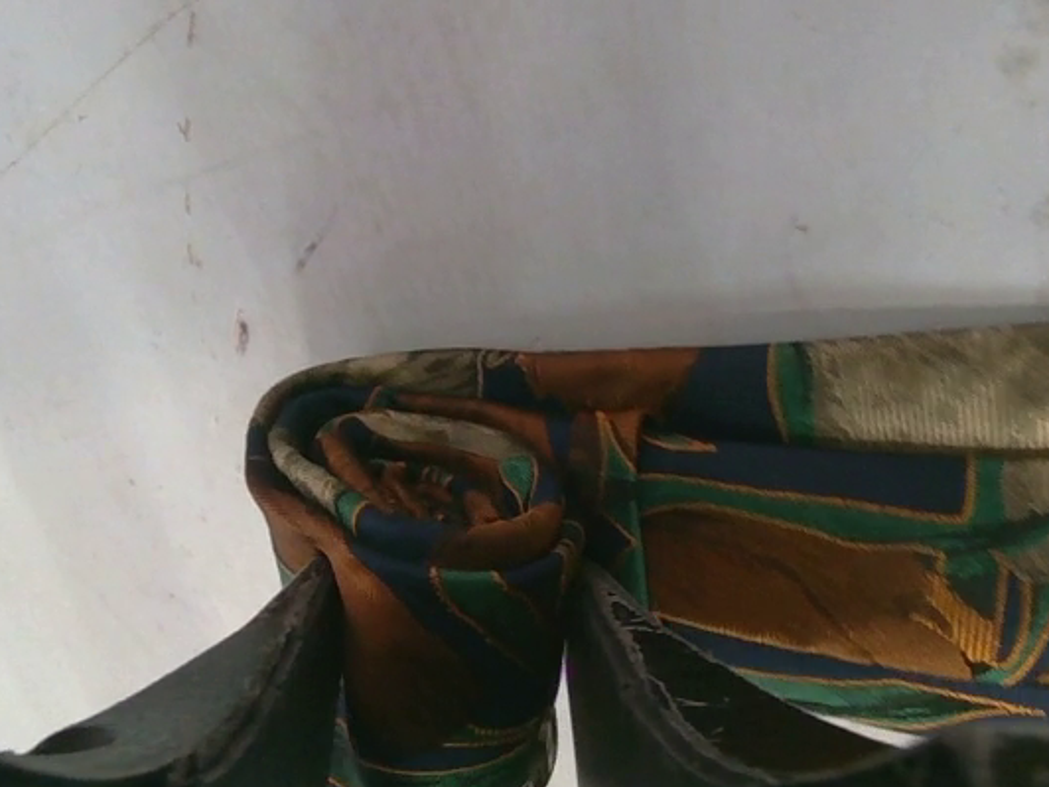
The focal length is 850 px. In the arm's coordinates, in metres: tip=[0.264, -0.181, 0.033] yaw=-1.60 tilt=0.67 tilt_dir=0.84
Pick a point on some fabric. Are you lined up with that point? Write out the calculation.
Fabric: pixel (957, 527)
Going straight down, the gripper lands at: (527, 514)
Gap right in the image ≈ 0.072 m
Gap up in the image ≈ 0.026 m
Image right, in the arm's axes = (cos(yaw), sin(yaw)) = (cos(-1.60), sin(-1.60)) = (-0.029, -1.000)
Image up, in the arm's axes = (-sin(yaw), cos(yaw)) = (1.000, -0.029)
Move = gap right · image right + gap up · image up = 0.072 · (-0.029, -1.000) + 0.026 · (1.000, -0.029) = (0.024, -0.073) m
Goal = tip + move = (0.264, -0.181) + (0.024, -0.073) = (0.288, -0.254) m
Distance to move = √(0.024² + (-0.073)²) = 0.077 m
Lined up (within 0.02 m)? 0.077 ≥ 0.02, so no
